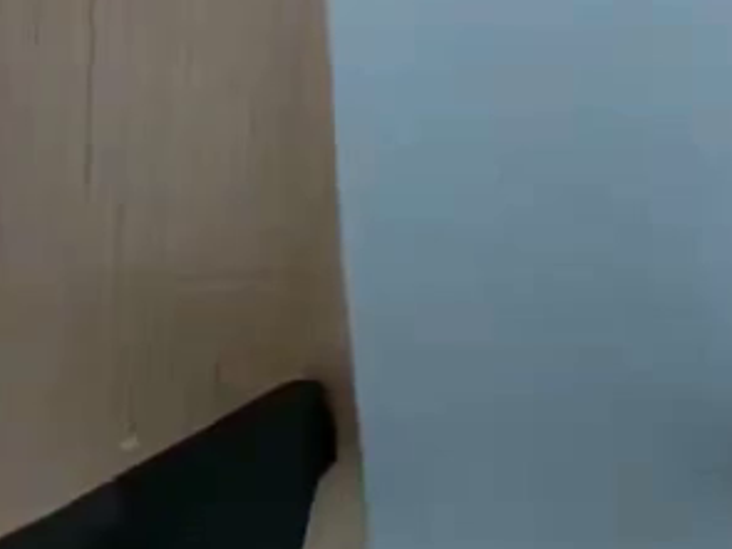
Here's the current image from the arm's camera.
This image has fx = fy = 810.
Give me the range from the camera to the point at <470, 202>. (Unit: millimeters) Around 95mm
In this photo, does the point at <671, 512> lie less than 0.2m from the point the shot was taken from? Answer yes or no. Yes
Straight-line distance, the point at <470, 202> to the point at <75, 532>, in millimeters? Around 54mm
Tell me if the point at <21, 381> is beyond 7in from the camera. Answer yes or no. No
